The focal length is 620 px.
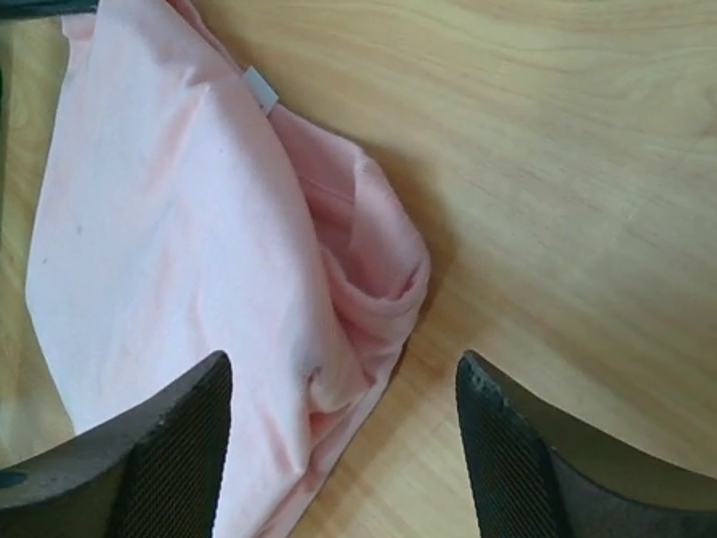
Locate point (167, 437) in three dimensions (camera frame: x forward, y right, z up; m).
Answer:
(0.097, -0.030, -0.027)

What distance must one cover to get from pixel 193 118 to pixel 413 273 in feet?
0.32

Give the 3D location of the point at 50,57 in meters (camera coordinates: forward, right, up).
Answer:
(0.396, -0.198, 0.136)

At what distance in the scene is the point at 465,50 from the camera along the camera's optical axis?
0.17 meters

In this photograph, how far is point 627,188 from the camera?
0.453 feet

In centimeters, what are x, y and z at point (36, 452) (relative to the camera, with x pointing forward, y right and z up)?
(49.4, -26.2, -14.9)

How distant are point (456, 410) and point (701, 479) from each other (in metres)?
0.10

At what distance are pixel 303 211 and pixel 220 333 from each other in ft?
0.18

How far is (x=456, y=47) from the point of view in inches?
6.62

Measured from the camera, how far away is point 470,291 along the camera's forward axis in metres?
0.17

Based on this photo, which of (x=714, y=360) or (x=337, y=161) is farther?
(x=337, y=161)

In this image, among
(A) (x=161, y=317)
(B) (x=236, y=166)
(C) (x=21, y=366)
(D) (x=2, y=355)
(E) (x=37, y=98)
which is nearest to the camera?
(B) (x=236, y=166)

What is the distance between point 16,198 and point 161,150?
30.7cm

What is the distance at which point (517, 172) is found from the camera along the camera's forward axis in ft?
0.52

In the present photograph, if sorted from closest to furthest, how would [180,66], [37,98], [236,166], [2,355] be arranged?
[236,166]
[180,66]
[37,98]
[2,355]

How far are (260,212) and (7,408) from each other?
19.23 inches

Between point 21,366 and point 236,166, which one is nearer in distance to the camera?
point 236,166

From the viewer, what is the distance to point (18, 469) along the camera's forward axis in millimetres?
80

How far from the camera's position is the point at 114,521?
0.245ft

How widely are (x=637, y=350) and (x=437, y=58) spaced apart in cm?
9.3

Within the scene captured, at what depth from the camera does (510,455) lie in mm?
102

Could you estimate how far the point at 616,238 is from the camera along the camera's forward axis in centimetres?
14.1

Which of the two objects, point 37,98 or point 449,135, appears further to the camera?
point 37,98
